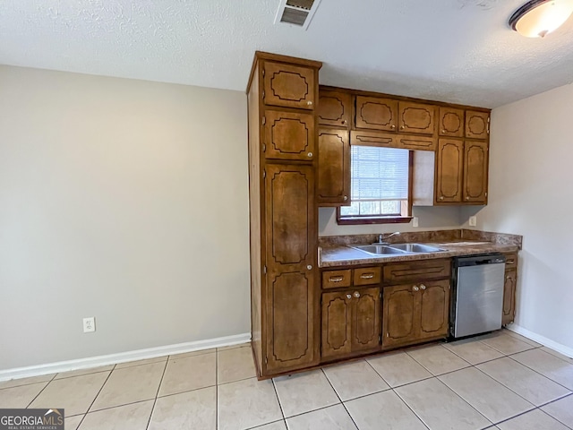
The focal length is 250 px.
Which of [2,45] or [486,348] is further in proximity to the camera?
[486,348]

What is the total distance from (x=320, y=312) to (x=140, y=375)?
5.09ft

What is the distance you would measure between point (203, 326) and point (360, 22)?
269 cm

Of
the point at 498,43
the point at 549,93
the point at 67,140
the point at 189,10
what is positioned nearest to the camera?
the point at 189,10

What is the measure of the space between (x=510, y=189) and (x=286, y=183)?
257 centimetres

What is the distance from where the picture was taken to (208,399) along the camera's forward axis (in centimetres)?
177

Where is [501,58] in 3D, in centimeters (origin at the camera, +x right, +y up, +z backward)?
(160, 116, -186)

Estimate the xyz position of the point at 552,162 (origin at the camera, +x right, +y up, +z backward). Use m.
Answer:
(2.53, 0.50, -2.38)

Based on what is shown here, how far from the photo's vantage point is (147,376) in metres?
2.01

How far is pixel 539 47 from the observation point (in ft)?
5.67

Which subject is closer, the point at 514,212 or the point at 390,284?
the point at 390,284

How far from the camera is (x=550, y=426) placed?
1.54m

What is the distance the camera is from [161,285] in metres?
2.29

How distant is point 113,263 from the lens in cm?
217

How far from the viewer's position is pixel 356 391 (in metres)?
1.84

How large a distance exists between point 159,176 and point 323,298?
1.77m

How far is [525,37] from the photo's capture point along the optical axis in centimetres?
160

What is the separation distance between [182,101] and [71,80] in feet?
2.73

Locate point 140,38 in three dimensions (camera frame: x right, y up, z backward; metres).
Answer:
(-0.95, 1.14, -1.62)

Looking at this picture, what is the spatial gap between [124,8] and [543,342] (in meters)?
4.28

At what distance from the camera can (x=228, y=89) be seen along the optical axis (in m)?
2.34

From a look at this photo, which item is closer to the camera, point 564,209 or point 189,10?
point 189,10

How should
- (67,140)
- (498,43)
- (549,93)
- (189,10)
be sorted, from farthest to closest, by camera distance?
(549,93), (67,140), (498,43), (189,10)
